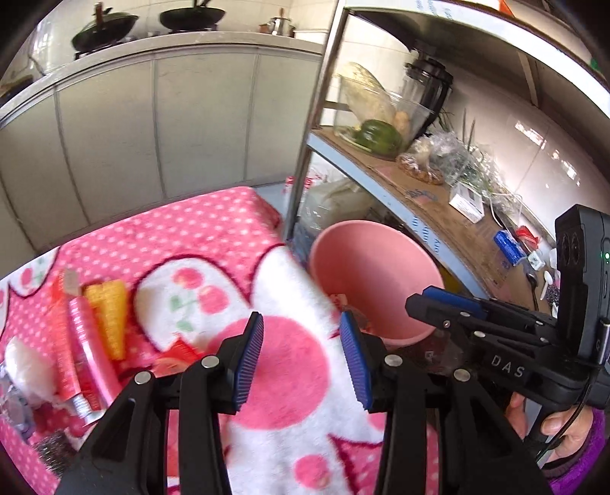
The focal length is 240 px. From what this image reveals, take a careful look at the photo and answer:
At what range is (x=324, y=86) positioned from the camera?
0.45 m

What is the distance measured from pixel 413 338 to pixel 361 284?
0.785ft

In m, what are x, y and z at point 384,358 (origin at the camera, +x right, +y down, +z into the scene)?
(0.030, 0.037, 0.079)

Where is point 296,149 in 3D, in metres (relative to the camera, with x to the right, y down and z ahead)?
(-0.034, -0.561, 1.106)

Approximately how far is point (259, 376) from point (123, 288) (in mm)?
155

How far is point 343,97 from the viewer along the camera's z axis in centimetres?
44.6

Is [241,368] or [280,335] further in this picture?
[280,335]

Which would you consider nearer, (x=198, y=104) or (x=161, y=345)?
(x=161, y=345)

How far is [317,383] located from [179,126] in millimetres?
948

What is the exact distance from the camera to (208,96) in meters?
0.68

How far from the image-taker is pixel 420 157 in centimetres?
41.3

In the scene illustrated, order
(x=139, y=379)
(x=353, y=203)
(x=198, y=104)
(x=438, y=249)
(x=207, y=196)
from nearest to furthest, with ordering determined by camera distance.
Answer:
(x=139, y=379)
(x=207, y=196)
(x=438, y=249)
(x=353, y=203)
(x=198, y=104)

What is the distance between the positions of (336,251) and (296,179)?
1.089 ft

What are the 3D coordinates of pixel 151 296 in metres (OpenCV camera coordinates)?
(-0.156, 0.039, 0.202)

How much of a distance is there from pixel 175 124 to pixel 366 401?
983mm

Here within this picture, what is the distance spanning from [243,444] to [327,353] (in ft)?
0.36

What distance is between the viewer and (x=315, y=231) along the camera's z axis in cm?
64.7

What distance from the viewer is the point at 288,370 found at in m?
0.19

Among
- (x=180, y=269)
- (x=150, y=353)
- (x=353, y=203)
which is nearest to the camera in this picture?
(x=150, y=353)

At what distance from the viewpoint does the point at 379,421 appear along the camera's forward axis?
0.16 meters

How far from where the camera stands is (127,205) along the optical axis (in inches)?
31.41

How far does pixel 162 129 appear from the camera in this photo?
2.209ft

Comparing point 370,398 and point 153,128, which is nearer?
point 370,398
